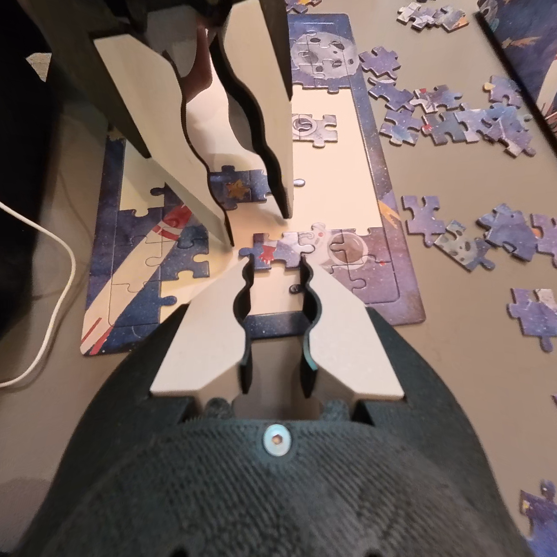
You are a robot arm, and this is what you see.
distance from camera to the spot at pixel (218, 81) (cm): 20.4
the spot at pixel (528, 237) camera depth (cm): 16.9
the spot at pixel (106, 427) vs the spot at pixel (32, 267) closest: spot at pixel (106, 427)
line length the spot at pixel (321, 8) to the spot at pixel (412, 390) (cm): 35.1
